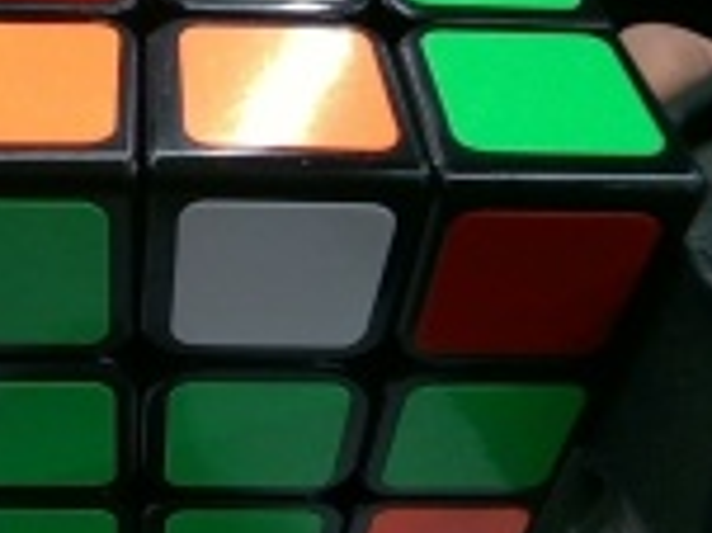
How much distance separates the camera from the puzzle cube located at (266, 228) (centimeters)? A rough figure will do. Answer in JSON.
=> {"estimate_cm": 8}
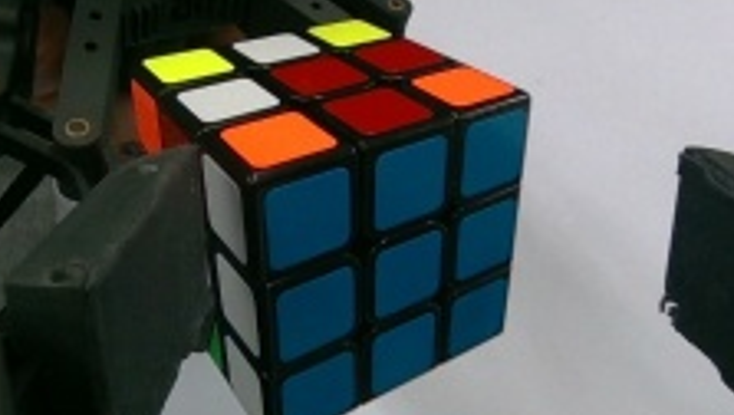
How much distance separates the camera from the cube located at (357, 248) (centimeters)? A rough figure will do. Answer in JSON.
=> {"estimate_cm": 12}
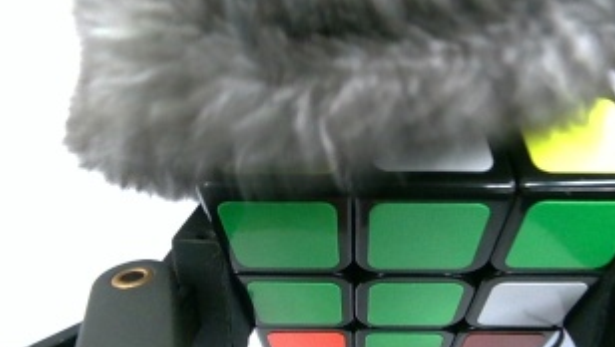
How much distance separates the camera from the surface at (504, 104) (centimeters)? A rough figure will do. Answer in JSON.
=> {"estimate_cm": 6}
